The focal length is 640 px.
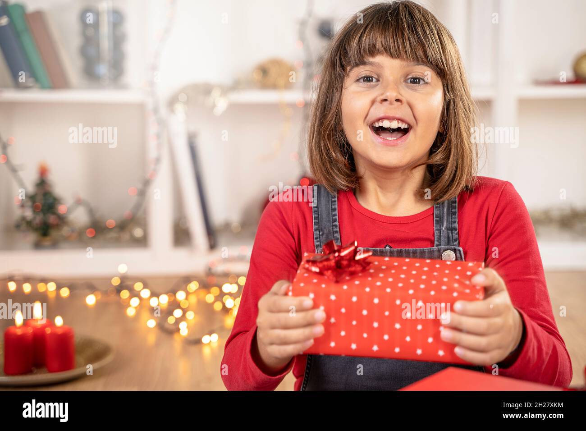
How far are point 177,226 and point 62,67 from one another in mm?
667

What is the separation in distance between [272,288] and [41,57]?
5.51 ft

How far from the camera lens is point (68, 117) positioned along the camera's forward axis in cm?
234

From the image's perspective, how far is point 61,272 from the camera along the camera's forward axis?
2.11 metres

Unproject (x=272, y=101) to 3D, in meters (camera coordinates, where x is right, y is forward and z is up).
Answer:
(-0.07, 2.14, 0.38)

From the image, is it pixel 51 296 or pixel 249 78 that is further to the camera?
pixel 249 78

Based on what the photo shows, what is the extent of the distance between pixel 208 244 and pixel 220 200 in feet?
1.04

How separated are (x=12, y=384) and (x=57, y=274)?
2.89 feet

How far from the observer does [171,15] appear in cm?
217

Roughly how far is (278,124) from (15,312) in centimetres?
115

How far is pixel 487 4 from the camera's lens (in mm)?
2230

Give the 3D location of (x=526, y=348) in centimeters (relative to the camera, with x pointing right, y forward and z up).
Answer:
(25, 68, -14)

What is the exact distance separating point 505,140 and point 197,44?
3.74ft

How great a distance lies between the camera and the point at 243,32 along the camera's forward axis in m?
2.36

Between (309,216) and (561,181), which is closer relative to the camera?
(309,216)

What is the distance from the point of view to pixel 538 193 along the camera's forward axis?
2.48 m

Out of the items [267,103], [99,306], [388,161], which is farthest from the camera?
[267,103]

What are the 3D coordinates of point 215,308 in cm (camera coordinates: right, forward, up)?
(-22, 183, -26)

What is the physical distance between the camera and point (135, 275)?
214 centimetres

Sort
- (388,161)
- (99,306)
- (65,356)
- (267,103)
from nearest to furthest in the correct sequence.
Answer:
(388,161) → (65,356) → (99,306) → (267,103)

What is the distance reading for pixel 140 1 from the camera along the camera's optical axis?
2.15 meters

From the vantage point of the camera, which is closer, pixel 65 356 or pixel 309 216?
pixel 309 216

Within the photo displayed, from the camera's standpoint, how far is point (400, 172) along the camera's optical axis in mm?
949
